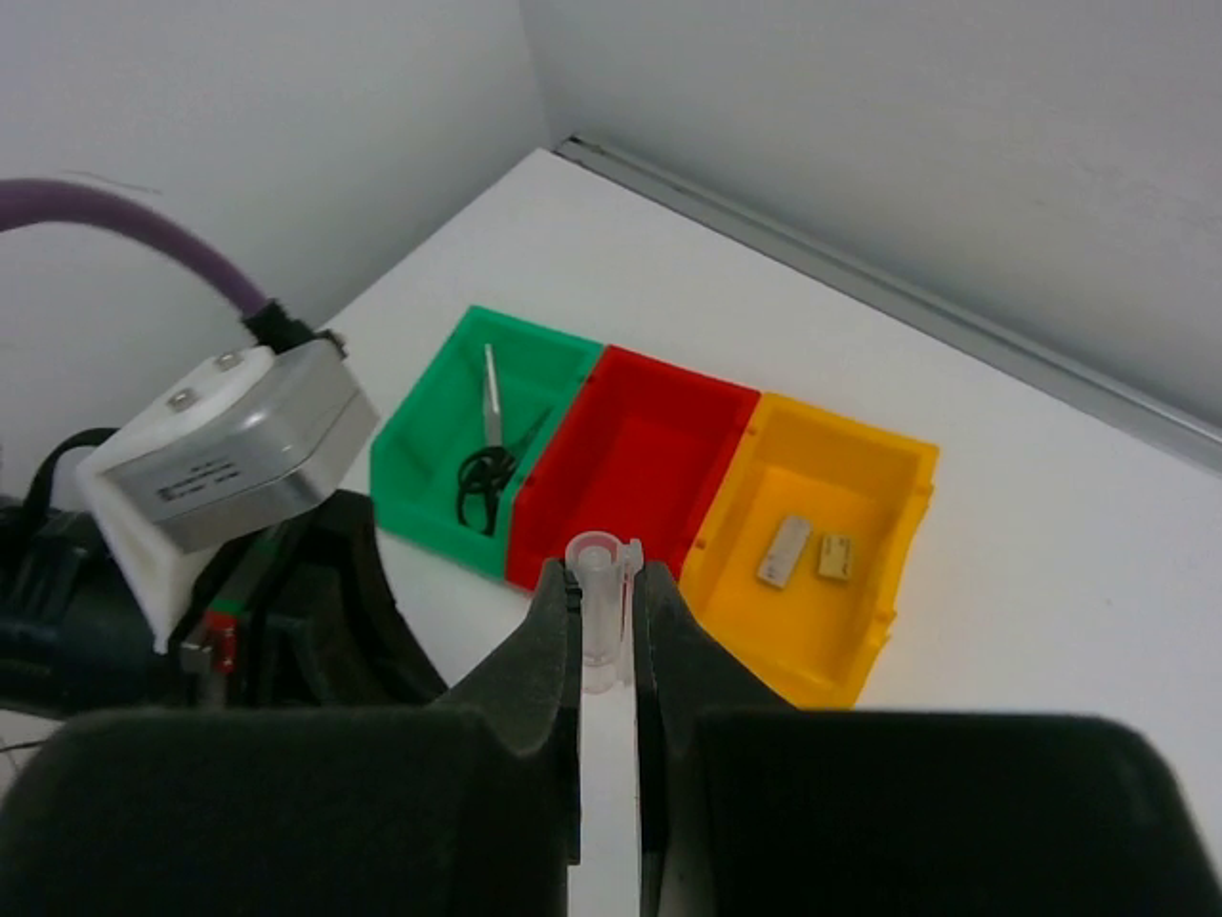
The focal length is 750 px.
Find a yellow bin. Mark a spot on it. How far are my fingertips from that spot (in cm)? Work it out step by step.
Where the fingertips would meet: at (610, 581), depth ≈ 14.9 cm
Yellow bin: at (854, 478), depth ≈ 52.8 cm
Ahead = object depth - fingertip depth = 52.8 - 14.9 = 37.9 cm
Right of the fingertips ≈ 16.7 cm
Down from the fingertips ≈ -1.3 cm
Distance = √(ahead² + right² + down²) = √(37.9² + 16.7² + (-1.3)²) = 41.4 cm
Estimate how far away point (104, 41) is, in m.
0.547
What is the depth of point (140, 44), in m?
0.564
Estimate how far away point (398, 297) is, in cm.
72.1
